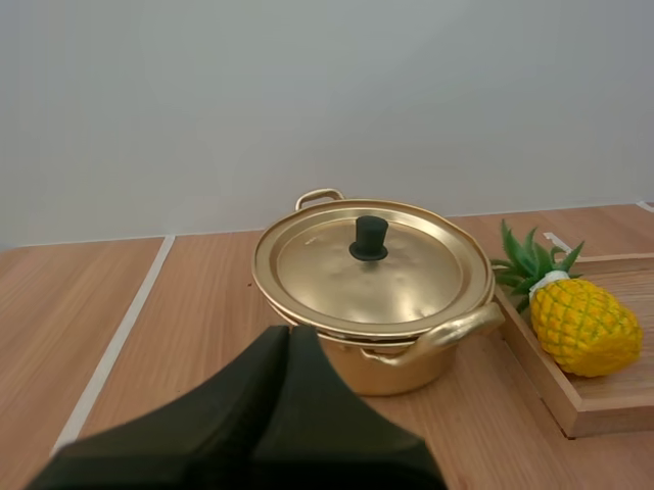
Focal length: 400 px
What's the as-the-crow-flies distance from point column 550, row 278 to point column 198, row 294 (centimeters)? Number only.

30.6

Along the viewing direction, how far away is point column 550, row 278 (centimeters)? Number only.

29.5

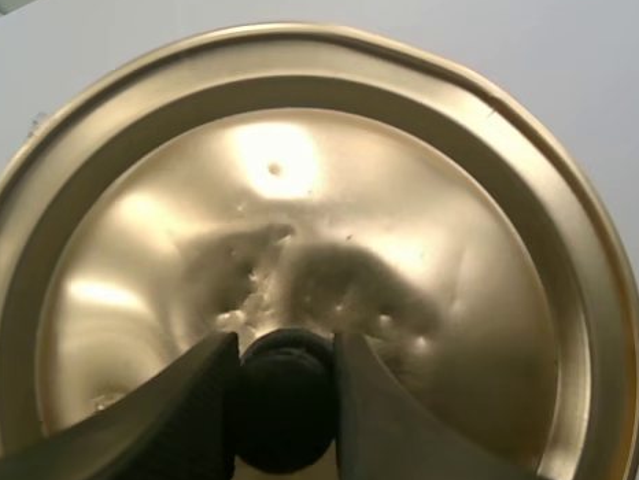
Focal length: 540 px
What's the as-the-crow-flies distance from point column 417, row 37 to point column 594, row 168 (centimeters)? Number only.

12.5

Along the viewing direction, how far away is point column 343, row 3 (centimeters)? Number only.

30.1

